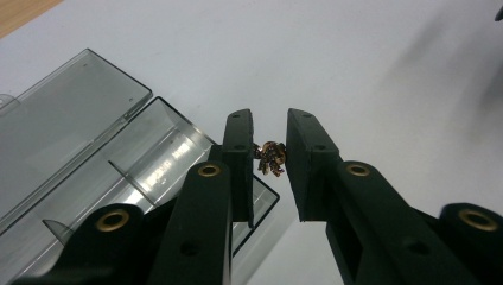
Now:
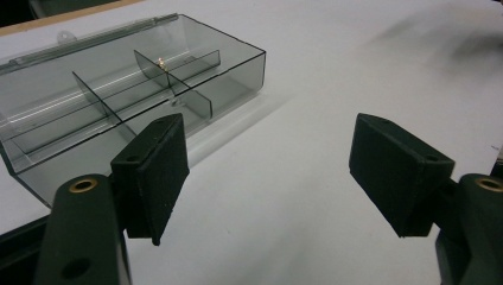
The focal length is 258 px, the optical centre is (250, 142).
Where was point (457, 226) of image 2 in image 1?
on the gripper
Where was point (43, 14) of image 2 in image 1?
out of view
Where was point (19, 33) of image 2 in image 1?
out of view
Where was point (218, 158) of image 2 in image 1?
out of view
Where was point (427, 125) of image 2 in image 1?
hidden
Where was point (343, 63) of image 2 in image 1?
[360, 127]
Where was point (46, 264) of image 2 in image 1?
on the gripper
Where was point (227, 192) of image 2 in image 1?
out of view
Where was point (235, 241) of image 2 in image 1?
out of view
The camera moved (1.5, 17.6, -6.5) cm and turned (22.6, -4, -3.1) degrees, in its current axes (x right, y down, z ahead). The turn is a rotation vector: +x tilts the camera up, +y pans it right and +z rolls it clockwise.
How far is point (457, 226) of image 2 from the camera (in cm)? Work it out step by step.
In image 1: it moves with the camera, so can't triangulate
Estimated depth: about 6.8 cm
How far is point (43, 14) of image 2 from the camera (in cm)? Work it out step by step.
In image 1: out of view, so can't triangulate
Estimated depth: about 130.4 cm
